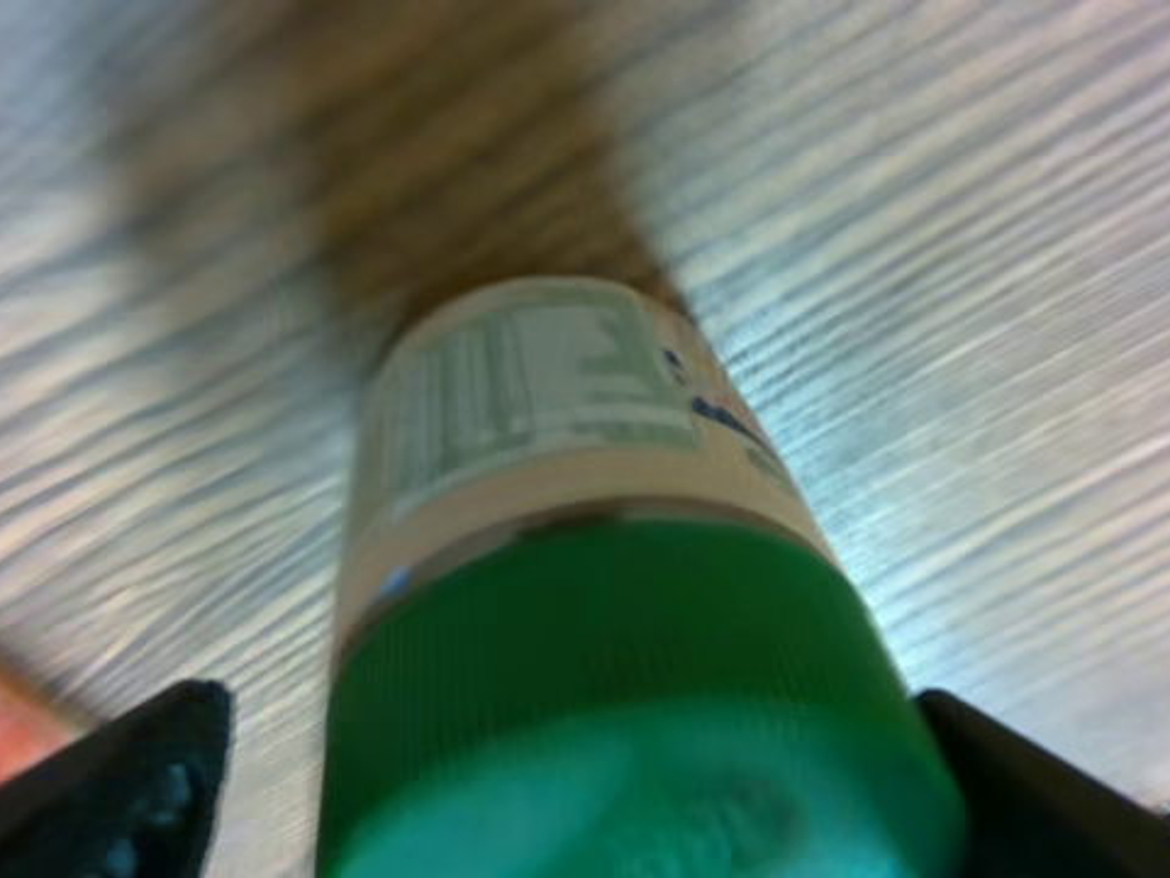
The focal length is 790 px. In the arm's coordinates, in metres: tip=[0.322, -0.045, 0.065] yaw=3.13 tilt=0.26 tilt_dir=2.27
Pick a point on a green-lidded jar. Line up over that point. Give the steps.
Green-lidded jar: pixel (620, 710)
Where the gripper would land: (508, 409)
Error right in the picture ≈ 0.002 m
Error up in the picture ≈ 0.029 m, after correcting for the viewing angle (in raw pixels, the point is below the landing spot)
Picture right, in the arm's axes = (cos(yaw), sin(yaw)) = (cos(3.13), sin(3.13)) = (-1.000, 0.012)
Picture up, in the arm's axes = (-sin(yaw), cos(yaw)) = (-0.012, -1.000)
Move = error right · picture right + error up · picture up = 0.002 · (-1.000, 0.012) + 0.029 · (-0.012, -1.000) = (-0.002, -0.029) m
Target = tip + move = (0.322, -0.045) + (-0.002, -0.029) = (0.320, -0.074) m
Distance to move = √((-0.002)² + (-0.029)²) = 0.029 m
Lined up before the move (within 0.02 m)? 0.029 ≥ 0.02, so no
